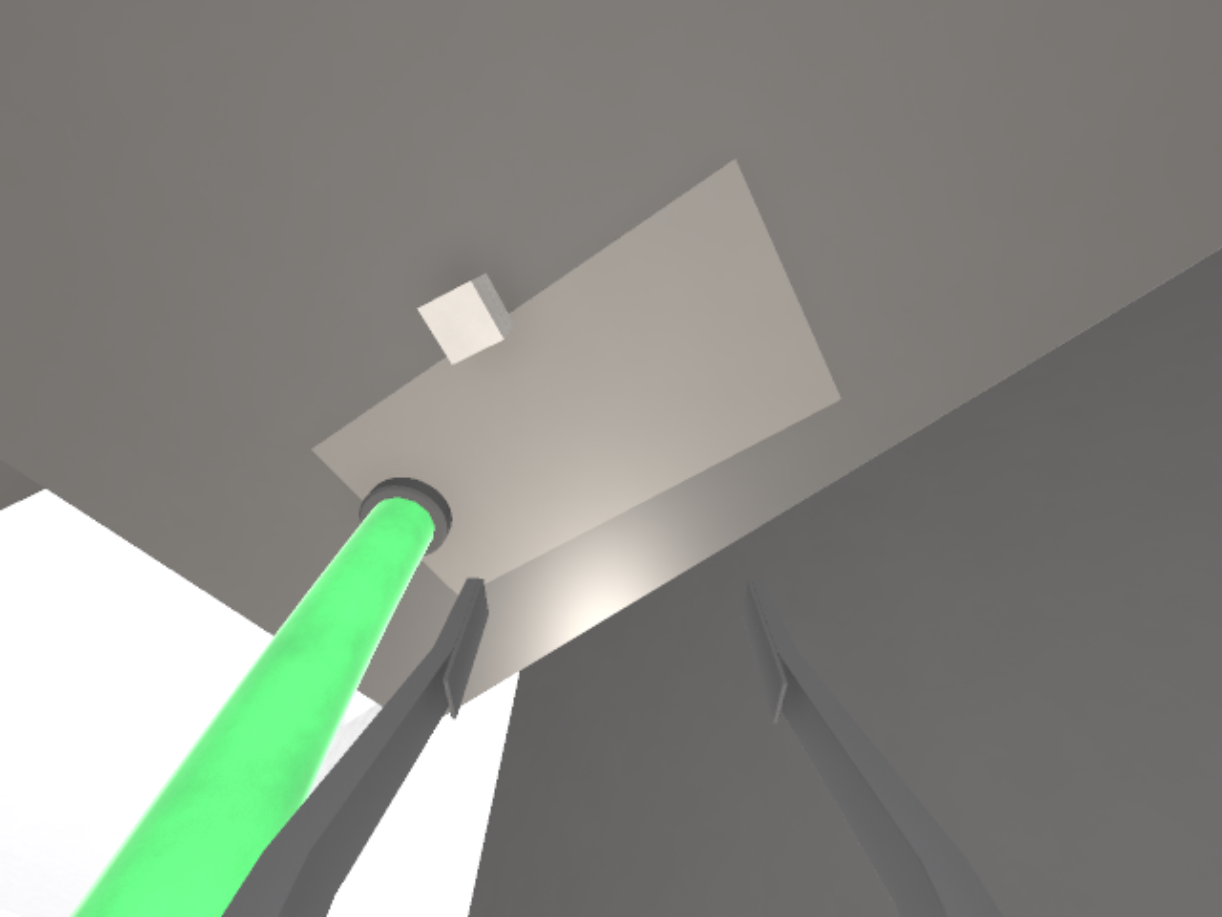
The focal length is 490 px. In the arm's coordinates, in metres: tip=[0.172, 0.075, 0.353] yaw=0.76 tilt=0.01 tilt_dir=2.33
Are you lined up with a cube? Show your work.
Cube: at (468, 319)
Where the gripper would land: (616, 354)
Gap right in the image ≈ -0.116 m
Gap up in the image ≈ 0.040 m
Image right, in the arm's axes = (cos(yaw), sin(yaw)) = (cos(0.76), sin(0.76)) = (0.725, 0.689)
Image up, in the arm's axes = (-sin(yaw), cos(yaw)) = (-0.689, 0.725)
Move = gap right · image right + gap up · image up = -0.116 · (0.725, 0.689) + 0.040 · (-0.689, 0.725) = (-0.112, -0.051) m
Target = tip + move = (0.172, 0.075) + (-0.112, -0.051) = (0.060, 0.024) m
Distance to move = √((-0.112)² + (-0.051)²) = 0.123 m
Lined up (within 0.02 m)? 0.123 ≥ 0.02, so no
